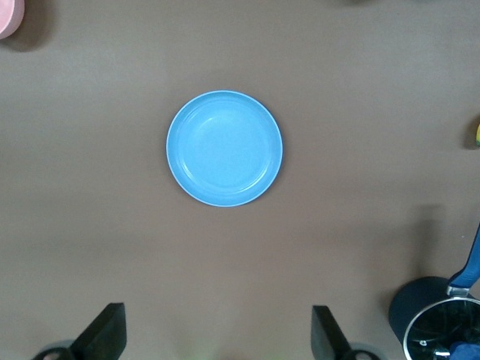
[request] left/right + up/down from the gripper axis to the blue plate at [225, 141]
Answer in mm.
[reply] You'd move 15 millimeters to the left and 112 millimeters up.
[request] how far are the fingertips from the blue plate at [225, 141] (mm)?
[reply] 420 millimeters away.
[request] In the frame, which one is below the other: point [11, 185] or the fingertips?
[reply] In the frame, the fingertips are below point [11, 185].
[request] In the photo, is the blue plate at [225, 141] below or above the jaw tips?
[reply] The blue plate at [225, 141] appears above the jaw tips in the photo.
